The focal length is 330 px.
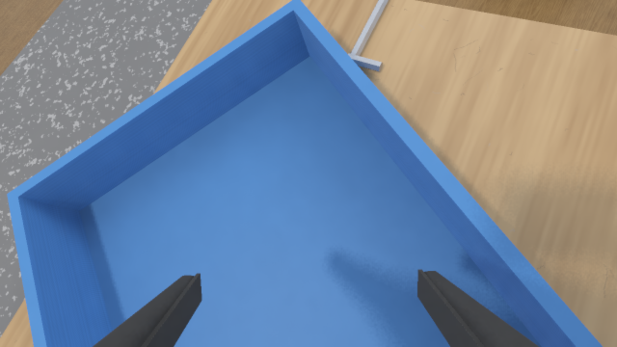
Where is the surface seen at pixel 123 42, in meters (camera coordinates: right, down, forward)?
(-0.172, -0.122, 0.303)

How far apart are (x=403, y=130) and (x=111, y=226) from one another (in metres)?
0.212

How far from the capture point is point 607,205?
170 mm

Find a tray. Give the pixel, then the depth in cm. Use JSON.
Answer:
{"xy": [268, 212], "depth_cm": 21.0}

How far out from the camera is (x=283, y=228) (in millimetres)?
204

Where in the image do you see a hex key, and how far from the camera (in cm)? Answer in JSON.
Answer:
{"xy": [364, 38], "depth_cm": 23.2}

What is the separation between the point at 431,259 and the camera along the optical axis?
0.179 m

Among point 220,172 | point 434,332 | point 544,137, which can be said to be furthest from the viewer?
point 220,172

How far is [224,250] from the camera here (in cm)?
20.9

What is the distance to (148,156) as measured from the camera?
238mm

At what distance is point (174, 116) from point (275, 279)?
4.97 inches

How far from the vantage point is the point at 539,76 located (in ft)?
0.655

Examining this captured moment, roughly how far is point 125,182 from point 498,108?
0.859 feet

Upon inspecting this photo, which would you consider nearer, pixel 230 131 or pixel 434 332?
pixel 434 332

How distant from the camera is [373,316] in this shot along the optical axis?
17.7 cm

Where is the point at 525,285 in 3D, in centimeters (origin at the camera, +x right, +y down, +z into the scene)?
(8.5, 4.4, 12.8)

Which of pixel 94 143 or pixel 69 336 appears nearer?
pixel 69 336

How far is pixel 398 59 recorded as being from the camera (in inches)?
8.92

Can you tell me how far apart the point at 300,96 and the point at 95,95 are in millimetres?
192
